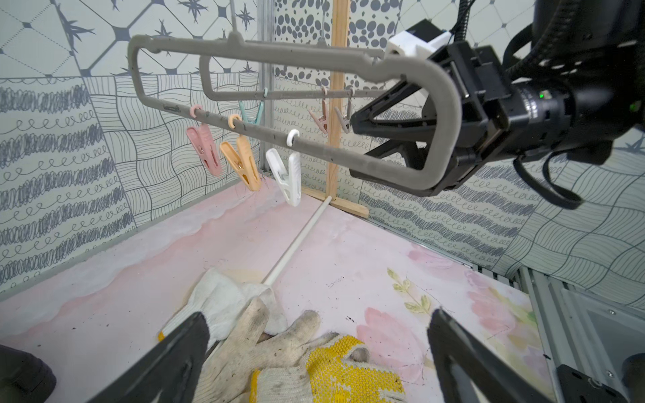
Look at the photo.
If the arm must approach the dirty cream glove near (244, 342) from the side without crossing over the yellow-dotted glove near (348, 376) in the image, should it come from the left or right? left
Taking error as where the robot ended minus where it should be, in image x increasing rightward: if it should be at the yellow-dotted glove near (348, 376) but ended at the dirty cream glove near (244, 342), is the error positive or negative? negative
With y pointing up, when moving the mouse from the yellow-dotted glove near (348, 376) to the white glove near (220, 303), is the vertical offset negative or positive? positive
